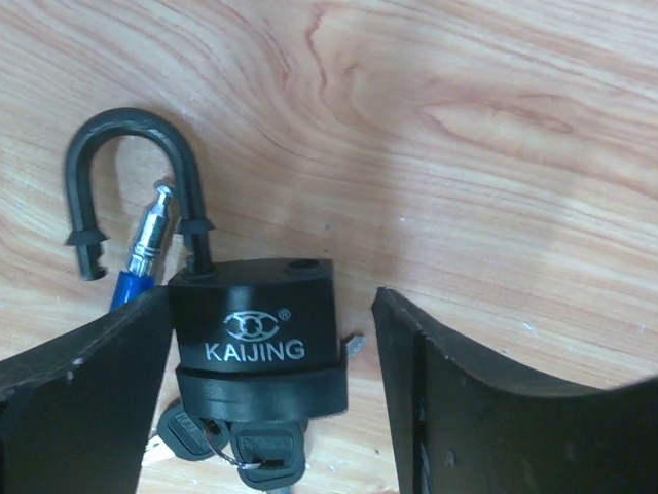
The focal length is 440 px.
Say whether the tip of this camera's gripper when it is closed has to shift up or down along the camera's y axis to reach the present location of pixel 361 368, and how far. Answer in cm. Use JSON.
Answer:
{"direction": "down", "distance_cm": 2.9}

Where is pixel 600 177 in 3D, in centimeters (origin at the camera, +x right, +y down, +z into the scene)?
(8.9, -2.3, 15.4)

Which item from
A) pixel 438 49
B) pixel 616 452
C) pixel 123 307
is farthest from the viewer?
pixel 438 49

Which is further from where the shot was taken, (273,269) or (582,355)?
(582,355)

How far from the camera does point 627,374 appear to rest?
180 millimetres

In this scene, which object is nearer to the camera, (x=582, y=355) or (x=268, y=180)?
(x=268, y=180)

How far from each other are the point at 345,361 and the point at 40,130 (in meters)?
0.126

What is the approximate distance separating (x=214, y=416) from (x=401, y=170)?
99mm

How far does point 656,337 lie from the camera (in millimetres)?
175

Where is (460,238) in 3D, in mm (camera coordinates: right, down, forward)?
(45, -3, 157)

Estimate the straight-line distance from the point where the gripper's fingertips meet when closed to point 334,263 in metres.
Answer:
0.026

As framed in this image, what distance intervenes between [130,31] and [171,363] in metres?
0.115

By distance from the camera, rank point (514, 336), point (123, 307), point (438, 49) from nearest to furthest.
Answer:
point (123, 307) → point (438, 49) → point (514, 336)

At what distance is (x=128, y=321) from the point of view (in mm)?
103

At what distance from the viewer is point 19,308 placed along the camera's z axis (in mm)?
153

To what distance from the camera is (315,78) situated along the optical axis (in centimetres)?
13.7

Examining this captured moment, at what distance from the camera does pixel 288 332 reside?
5.13 inches

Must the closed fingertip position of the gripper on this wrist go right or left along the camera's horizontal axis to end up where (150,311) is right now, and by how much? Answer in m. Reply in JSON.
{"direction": "left", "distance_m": 0.029}

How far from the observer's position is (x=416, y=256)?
0.158m

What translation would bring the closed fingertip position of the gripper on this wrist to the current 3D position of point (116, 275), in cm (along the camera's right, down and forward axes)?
(-5.6, -0.7, 0.4)

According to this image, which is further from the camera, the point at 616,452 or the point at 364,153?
the point at 364,153

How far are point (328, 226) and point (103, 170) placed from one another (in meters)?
0.078

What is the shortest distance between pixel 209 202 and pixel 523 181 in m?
0.105

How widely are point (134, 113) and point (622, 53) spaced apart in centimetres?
15.0

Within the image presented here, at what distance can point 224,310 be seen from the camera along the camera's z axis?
128 mm

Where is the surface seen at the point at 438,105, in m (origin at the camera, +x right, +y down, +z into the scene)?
(0.034, -0.045, 0.142)

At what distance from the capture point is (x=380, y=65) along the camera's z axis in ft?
0.449
